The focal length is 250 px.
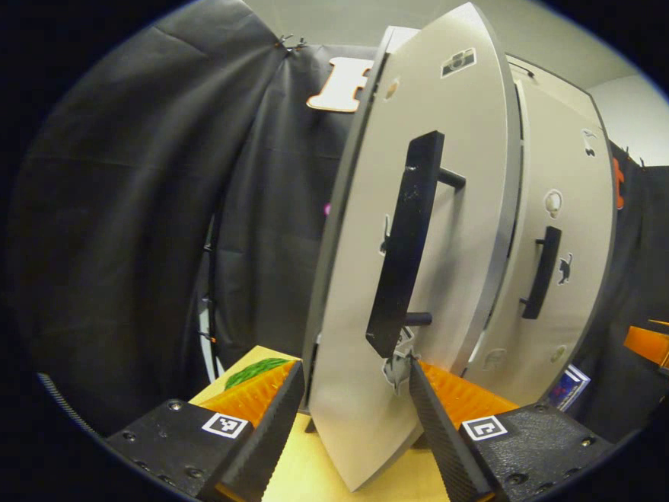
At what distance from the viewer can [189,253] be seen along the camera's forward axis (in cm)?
56.6

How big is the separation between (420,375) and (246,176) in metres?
0.724

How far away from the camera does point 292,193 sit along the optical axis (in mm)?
703

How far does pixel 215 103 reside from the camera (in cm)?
47.2

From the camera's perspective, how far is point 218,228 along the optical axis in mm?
661

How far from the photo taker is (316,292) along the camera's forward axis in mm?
350

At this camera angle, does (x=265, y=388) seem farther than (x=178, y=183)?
No

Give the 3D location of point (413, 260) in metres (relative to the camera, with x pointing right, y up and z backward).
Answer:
(0.037, -0.005, -0.111)

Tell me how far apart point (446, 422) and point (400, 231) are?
105mm

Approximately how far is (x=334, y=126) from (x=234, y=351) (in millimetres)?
893

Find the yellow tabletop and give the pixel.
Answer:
(323,484)

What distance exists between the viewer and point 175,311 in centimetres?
53.7

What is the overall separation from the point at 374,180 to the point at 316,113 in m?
0.581

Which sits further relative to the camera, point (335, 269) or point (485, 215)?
point (335, 269)

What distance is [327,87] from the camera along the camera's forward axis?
62.9cm

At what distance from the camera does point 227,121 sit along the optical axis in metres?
0.547

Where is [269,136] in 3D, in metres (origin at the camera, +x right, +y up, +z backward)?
(-0.217, 0.415, -0.687)

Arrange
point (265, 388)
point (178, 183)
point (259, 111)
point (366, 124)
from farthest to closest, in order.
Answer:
point (259, 111)
point (178, 183)
point (366, 124)
point (265, 388)
